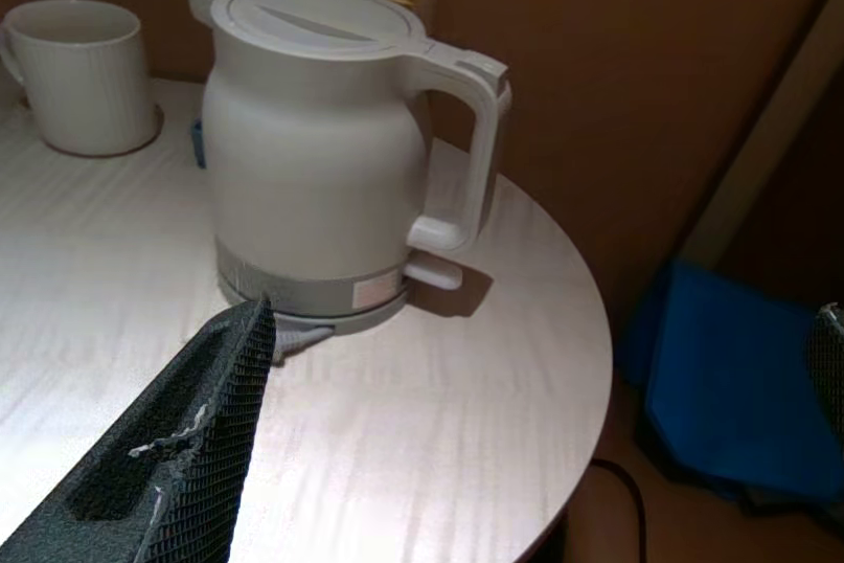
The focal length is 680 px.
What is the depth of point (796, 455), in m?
0.774
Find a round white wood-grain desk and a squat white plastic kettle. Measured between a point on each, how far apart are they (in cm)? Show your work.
Round white wood-grain desk: at (37, 385), depth ≈ 38.9 cm
Squat white plastic kettle: at (318, 144), depth ≈ 35.8 cm
Offset across the image ≈ 21.6 cm
Depth offset = 38.9 - 35.8 = 3.1 cm
Total distance = sqrt(offset across the image^2 + depth offset^2) = sqrt(21.6^2 + 3.1^2) = 21.8 cm
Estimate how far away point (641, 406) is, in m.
0.865
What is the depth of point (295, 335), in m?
0.429
